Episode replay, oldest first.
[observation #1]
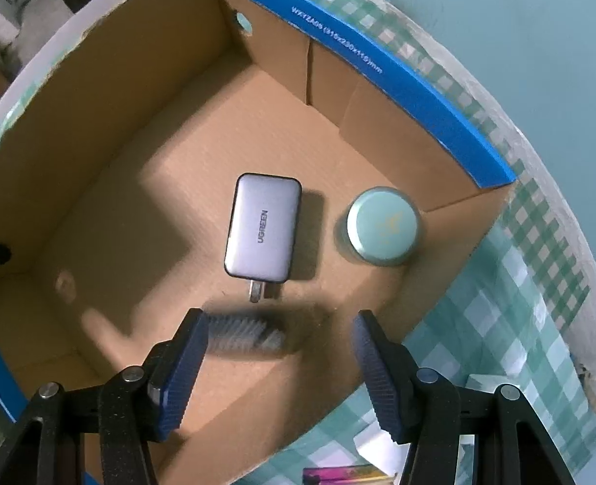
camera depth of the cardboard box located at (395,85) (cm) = 12.9
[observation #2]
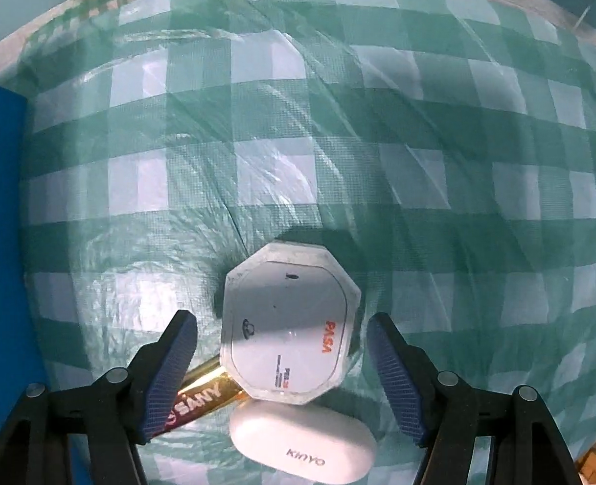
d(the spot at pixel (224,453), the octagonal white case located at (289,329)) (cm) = 10.2
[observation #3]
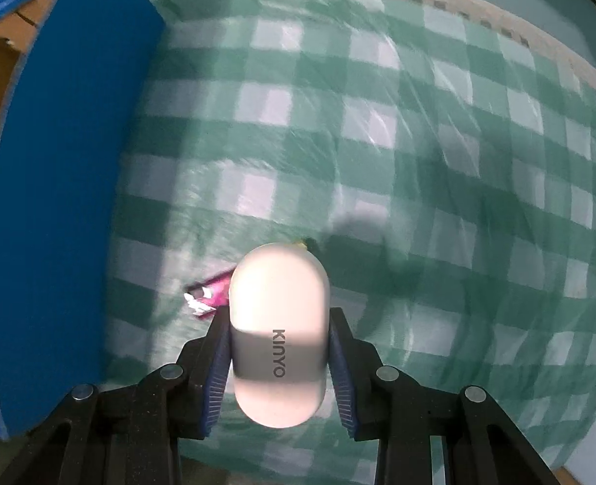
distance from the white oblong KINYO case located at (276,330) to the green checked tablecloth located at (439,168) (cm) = 16.4
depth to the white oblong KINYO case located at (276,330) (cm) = 9.9
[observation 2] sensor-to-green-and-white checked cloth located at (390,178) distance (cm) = 13.1
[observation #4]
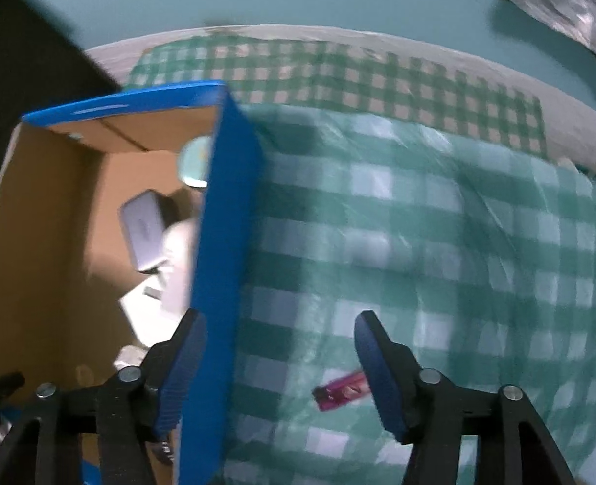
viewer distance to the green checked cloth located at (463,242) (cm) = 24.3
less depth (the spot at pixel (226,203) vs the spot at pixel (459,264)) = spot at pixel (226,203)
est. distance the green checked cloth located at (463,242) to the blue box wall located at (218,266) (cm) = 20.8
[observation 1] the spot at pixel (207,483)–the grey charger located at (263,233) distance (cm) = 14.8
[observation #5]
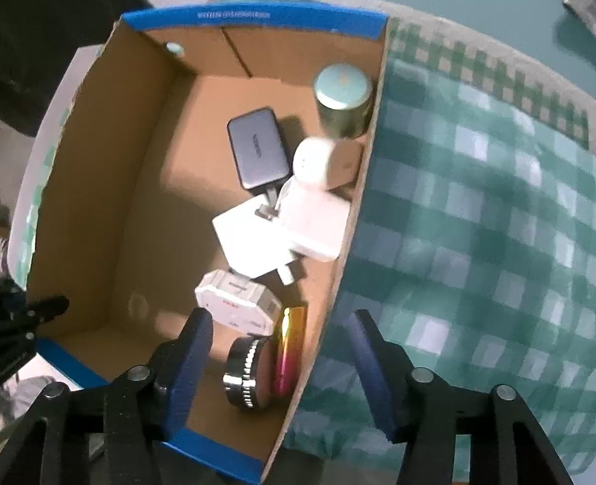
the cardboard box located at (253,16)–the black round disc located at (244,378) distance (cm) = 26.6
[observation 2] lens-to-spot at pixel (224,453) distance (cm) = 14.2
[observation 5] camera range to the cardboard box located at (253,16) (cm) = 17.4
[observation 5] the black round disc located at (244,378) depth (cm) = 20.2
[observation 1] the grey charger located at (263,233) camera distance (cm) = 18.3
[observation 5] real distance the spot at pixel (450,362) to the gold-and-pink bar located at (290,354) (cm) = 14.8
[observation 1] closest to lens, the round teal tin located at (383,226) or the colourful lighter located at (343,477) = round teal tin
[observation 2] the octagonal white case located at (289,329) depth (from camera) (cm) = 11.5
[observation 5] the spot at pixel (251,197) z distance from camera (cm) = 26.8
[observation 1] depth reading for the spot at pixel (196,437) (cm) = 19.7
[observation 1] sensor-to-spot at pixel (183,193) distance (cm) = 22.2
